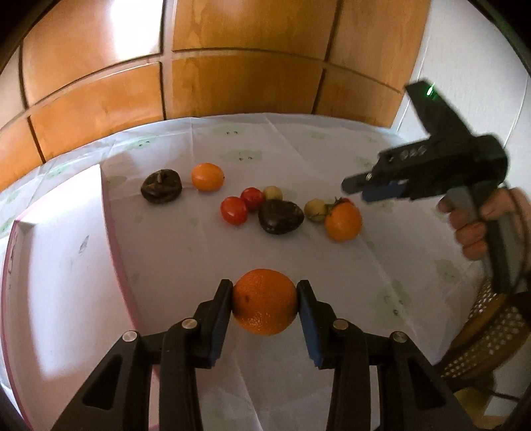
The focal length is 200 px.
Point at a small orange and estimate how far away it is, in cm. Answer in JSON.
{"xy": [207, 176], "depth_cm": 21.6}
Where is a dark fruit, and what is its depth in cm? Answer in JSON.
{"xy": [162, 190], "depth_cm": 19.8}
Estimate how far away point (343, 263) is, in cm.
19.3
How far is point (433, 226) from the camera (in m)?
0.266
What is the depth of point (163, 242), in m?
0.179
